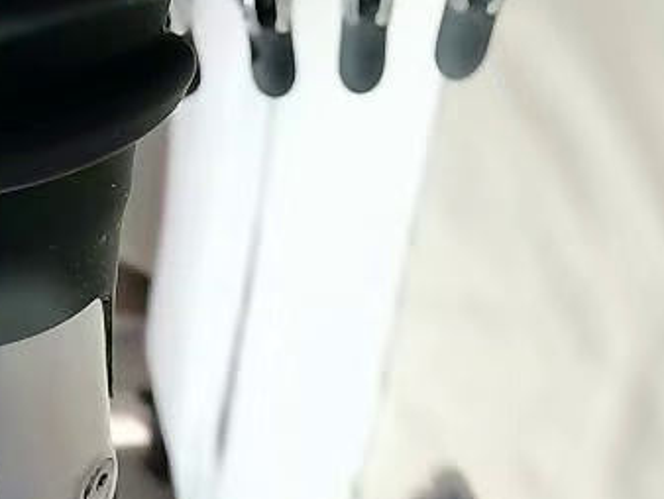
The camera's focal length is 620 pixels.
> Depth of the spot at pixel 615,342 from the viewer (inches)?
That's 15.5 inches.
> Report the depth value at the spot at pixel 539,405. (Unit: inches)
17.1 inches, roughly.
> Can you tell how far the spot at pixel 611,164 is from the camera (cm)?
Close to 40.0 centimeters.
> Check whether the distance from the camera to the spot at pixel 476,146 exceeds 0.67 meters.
no
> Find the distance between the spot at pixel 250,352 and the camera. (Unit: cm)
Somewhere near 88.3 centimeters.
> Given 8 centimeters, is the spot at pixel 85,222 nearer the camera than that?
yes
